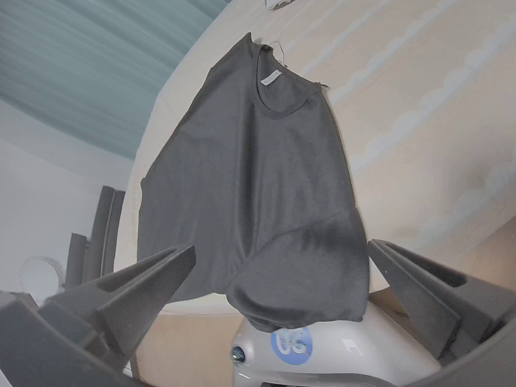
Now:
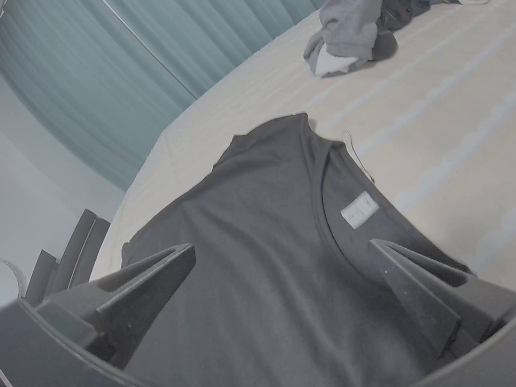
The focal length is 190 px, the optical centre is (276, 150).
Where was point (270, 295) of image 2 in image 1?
[232, 147]
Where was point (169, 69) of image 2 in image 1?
[151, 35]
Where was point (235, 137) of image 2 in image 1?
[211, 68]
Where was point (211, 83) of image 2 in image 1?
[193, 39]
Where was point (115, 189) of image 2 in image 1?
[125, 160]
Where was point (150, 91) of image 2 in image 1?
[138, 60]
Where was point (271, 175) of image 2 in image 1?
[235, 82]
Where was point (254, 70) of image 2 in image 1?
[228, 17]
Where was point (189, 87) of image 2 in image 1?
[173, 48]
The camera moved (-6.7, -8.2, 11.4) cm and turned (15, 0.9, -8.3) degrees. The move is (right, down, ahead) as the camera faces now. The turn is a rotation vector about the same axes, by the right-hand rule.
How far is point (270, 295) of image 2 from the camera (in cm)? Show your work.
Same point in image 1: (232, 147)
Lens distortion: too large to triangulate
Estimated depth ≈ 15.5 cm
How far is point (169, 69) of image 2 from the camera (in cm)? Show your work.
Same point in image 1: (151, 35)
Lens distortion: too large to triangulate
Estimated depth ≈ 132.0 cm
